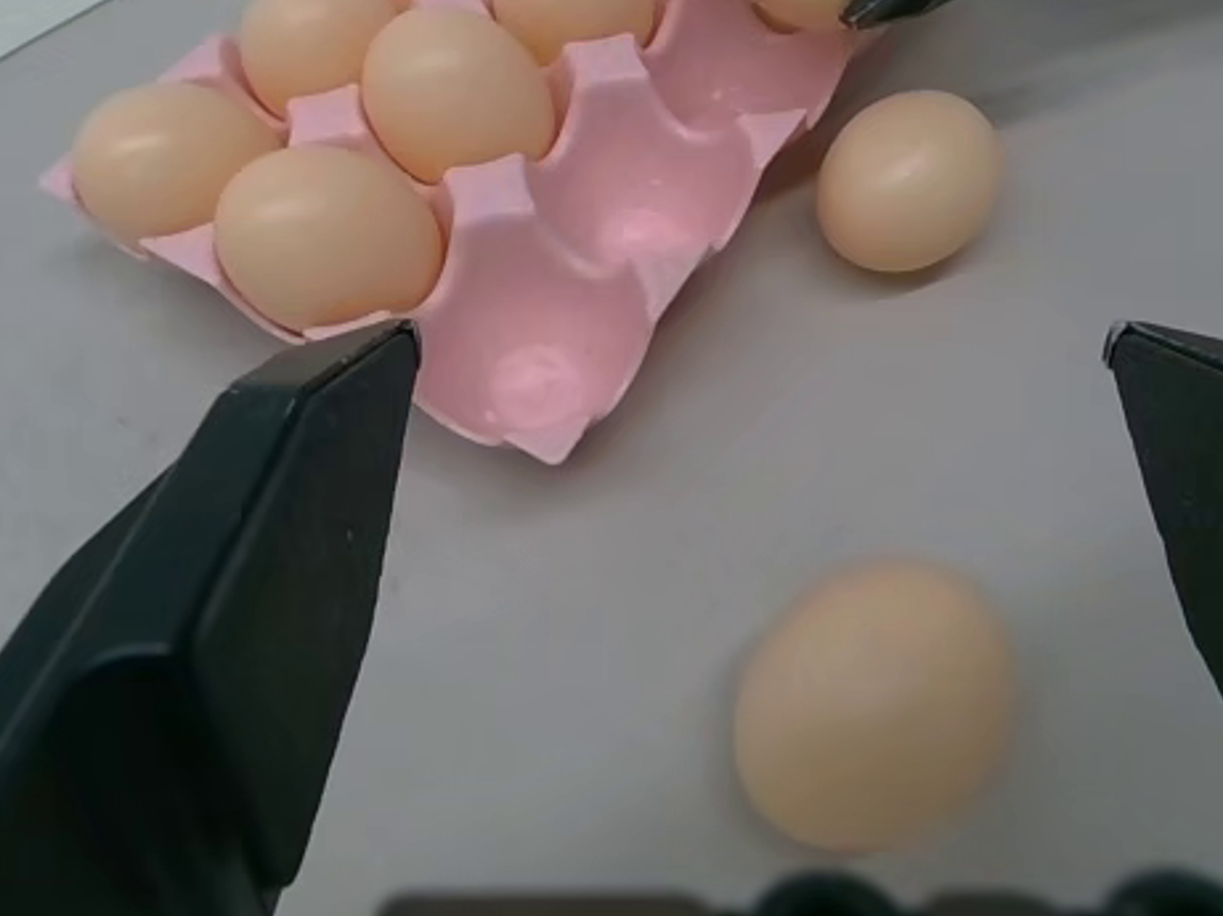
Any idea how wide the egg at pixel column 874, row 696 is, in centimetres? Use a full sentence. Answer: The physical width of the egg at pixel column 874, row 696 comes out to 4.4 cm.
